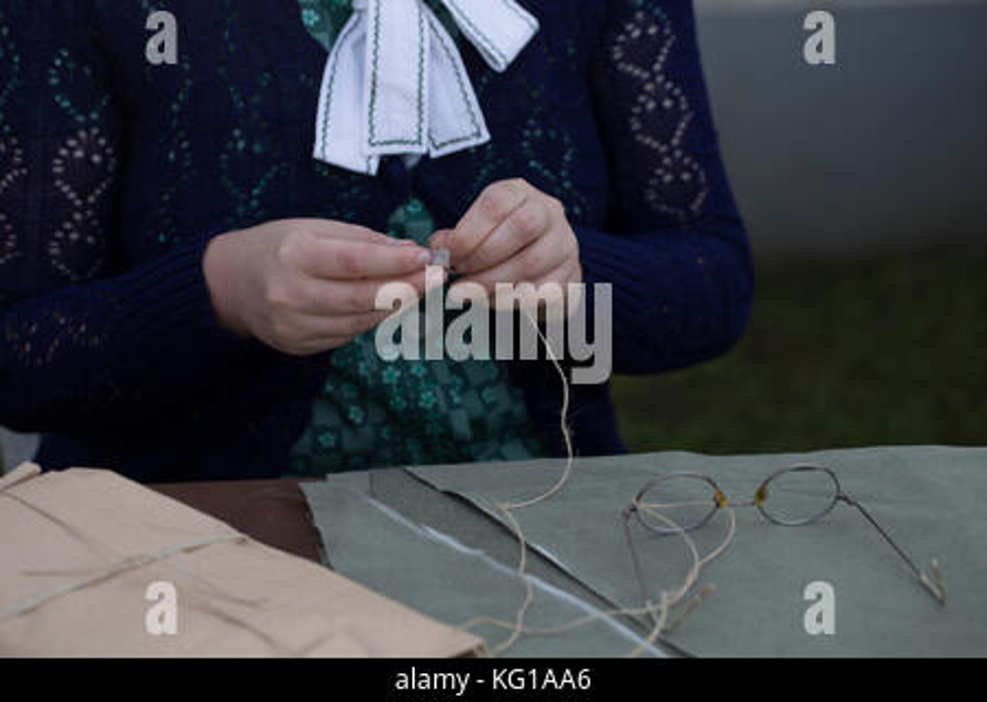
What depth would a depth sensor at the camera report for the pair of eyeglasses (feet)?
3.4 feet
For the log: distance between the pair of eyeglasses at (770, 499) and the spot at (503, 442) (feet)?
1.0 feet
Quick one: depth of the spot at (503, 442) (feet)?
4.3 feet
How far does the camera sit from the spot at (108, 496) (feet)?
3.3 feet
